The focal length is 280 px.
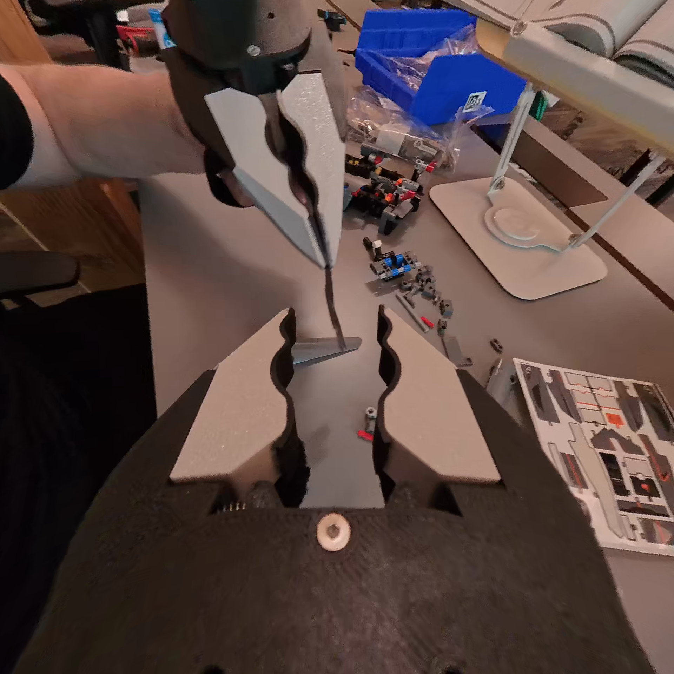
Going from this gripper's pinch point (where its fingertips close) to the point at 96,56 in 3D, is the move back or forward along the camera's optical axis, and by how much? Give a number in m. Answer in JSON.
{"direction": "forward", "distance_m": 0.515}

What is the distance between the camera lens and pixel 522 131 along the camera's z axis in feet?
1.85

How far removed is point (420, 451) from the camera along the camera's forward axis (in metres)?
0.07

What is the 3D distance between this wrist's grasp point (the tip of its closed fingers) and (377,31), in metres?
0.69

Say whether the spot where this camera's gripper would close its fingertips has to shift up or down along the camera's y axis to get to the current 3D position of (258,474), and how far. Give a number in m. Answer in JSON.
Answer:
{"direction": "down", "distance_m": 0.047}

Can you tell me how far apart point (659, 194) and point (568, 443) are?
2.05 m

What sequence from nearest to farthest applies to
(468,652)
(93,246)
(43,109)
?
(468,652), (43,109), (93,246)

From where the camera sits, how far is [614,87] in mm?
227

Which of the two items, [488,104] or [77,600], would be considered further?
[488,104]

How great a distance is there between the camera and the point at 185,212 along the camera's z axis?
1.165 ft

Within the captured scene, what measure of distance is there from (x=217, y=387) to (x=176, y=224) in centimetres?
33.9

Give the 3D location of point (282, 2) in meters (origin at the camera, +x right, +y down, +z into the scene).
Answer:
(-0.029, -0.177, 0.150)

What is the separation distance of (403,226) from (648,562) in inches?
15.36

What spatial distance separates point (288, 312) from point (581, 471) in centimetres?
27.1

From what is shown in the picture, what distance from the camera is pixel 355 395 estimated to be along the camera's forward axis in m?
0.26

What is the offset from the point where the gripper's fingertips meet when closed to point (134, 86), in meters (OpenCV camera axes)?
(-0.174, -0.200, 0.090)

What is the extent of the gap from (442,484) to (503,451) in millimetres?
18

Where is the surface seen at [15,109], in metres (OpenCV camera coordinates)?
(-0.296, -0.210, 0.260)

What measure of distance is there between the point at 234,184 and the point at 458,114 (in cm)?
45.7

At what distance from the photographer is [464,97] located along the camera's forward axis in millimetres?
516

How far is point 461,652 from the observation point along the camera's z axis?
1.48 inches

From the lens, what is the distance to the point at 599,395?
278 mm

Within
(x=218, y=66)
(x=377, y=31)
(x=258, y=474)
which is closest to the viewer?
(x=258, y=474)

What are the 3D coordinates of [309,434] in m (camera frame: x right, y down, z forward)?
(-0.023, 0.082, 0.237)

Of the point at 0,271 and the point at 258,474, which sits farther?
the point at 0,271

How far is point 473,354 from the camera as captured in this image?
29.2cm
